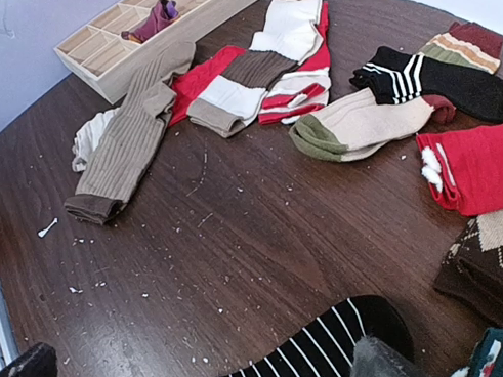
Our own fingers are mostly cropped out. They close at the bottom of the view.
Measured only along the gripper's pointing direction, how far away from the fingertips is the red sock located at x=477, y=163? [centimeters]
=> Approximately 15.3 centimeters.
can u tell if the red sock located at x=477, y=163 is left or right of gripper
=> Right for the red sock located at x=477, y=163.
